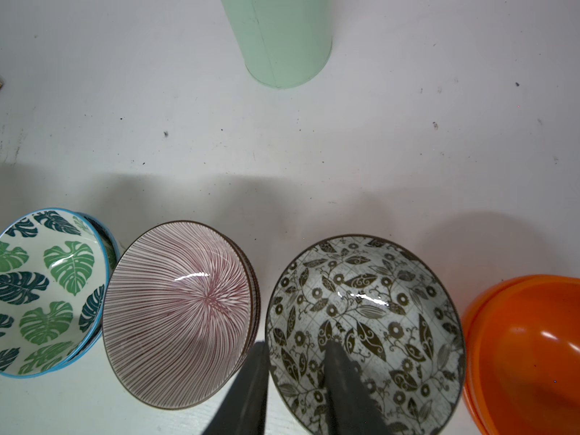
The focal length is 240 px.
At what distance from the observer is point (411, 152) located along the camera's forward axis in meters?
0.241

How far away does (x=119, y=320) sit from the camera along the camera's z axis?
177 mm

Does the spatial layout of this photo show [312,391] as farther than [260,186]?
No

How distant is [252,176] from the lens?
0.260 meters

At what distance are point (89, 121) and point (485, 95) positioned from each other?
454mm

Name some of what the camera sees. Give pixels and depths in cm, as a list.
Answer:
- floral bowl (375, 301): 19.2 cm

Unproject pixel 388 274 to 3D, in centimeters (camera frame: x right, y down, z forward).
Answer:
(7.3, 4.0, 18.2)

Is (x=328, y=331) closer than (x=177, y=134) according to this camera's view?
Yes

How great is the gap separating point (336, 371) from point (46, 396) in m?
0.291

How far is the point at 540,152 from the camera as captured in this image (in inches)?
8.77

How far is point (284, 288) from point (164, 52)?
325mm

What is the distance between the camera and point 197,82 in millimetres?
297

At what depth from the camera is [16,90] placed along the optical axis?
0.340m

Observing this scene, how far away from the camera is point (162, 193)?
0.271m

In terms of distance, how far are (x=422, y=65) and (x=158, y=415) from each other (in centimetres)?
41.4

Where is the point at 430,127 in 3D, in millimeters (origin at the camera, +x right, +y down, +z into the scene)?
(140, -84, 243)

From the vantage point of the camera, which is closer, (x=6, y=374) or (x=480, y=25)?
(x=6, y=374)

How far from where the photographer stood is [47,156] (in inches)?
12.10
